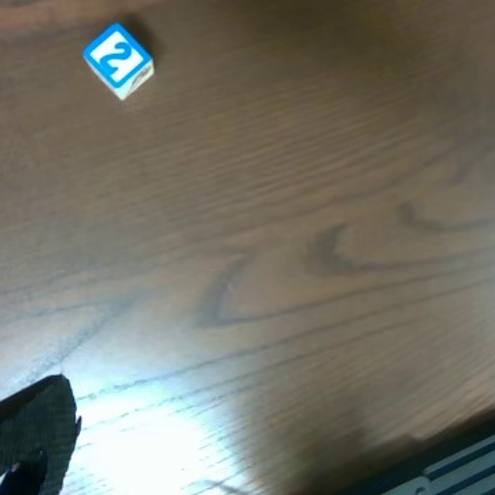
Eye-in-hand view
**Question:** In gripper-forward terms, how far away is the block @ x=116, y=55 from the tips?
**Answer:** 21.9 centimeters or so.

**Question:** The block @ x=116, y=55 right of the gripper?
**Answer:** no

